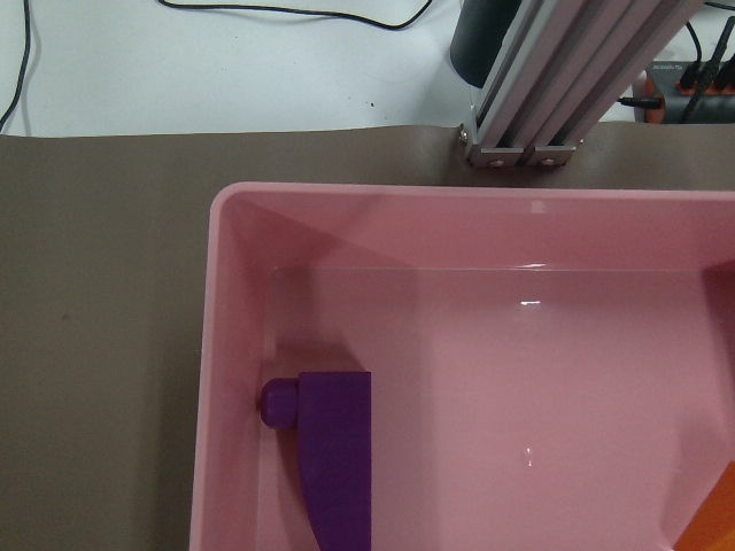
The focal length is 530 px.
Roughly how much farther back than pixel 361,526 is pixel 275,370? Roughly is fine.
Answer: 5cm.
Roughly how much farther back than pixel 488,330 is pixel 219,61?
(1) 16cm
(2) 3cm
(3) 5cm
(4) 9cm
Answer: 1
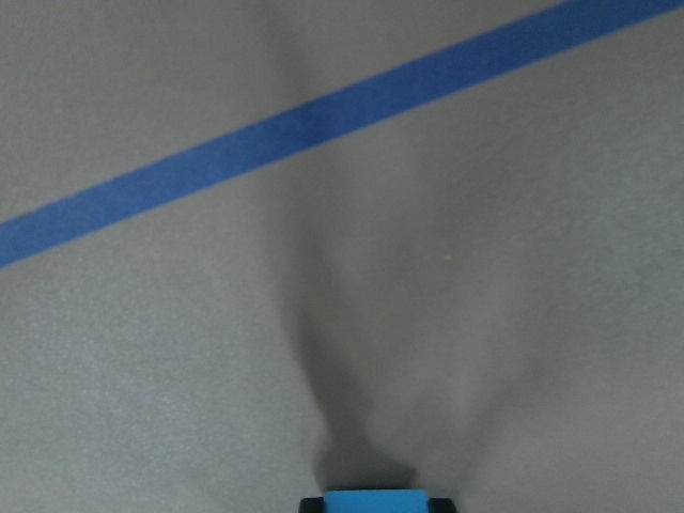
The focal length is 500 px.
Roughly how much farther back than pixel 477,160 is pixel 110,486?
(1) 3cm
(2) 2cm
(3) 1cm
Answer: 1
